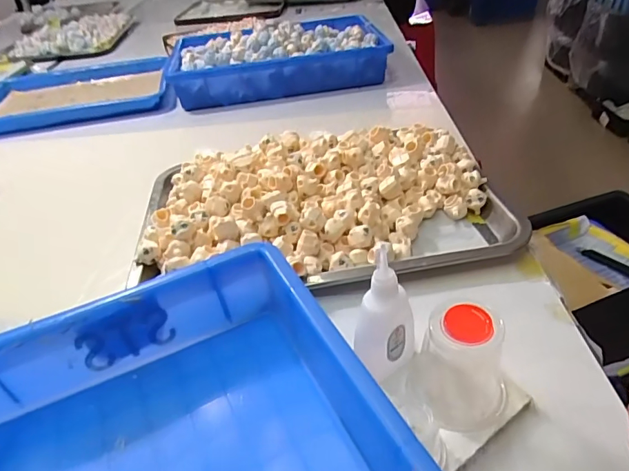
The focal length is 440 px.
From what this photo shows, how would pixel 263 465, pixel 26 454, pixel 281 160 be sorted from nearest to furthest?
pixel 263 465 < pixel 26 454 < pixel 281 160

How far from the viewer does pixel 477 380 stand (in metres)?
0.270

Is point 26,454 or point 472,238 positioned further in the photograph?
point 472,238

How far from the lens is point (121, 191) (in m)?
0.746

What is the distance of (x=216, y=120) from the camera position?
2.325 ft

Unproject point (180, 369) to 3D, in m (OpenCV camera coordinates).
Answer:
(-0.096, 0.096, 0.310)

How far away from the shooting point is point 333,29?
867 millimetres

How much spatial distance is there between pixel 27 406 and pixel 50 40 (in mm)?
1056

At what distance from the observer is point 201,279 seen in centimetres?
31.2

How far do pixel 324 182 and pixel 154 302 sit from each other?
0.214 meters

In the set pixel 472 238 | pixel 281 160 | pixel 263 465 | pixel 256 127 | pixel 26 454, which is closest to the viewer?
pixel 263 465

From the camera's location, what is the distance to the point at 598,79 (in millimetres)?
2244

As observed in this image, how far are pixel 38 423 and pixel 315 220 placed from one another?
0.816 feet

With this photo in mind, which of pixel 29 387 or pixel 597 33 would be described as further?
pixel 597 33

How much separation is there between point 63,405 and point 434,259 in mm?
295

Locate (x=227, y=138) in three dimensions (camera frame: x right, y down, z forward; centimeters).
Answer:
(-13.8, -15.3, 72.5)

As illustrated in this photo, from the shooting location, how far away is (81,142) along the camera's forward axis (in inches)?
27.60

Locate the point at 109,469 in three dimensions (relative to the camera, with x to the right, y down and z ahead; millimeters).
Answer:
(-121, 139, 252)

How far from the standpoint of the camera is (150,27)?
4.209 feet

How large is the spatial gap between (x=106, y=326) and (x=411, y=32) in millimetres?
2234

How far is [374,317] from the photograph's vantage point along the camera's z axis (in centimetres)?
26.0

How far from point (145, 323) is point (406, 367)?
0.182 meters

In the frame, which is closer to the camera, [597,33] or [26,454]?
[26,454]
